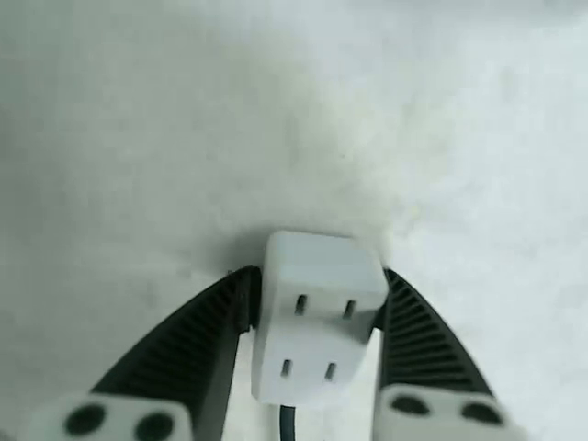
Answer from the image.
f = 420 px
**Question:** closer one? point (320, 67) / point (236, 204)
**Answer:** point (320, 67)

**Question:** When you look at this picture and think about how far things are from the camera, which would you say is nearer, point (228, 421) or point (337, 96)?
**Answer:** point (337, 96)

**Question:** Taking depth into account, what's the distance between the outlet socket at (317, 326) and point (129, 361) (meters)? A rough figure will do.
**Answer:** 0.05 metres

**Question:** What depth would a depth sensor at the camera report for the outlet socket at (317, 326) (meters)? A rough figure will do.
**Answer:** 0.12 metres

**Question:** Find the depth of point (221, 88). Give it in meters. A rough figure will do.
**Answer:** 0.11 metres

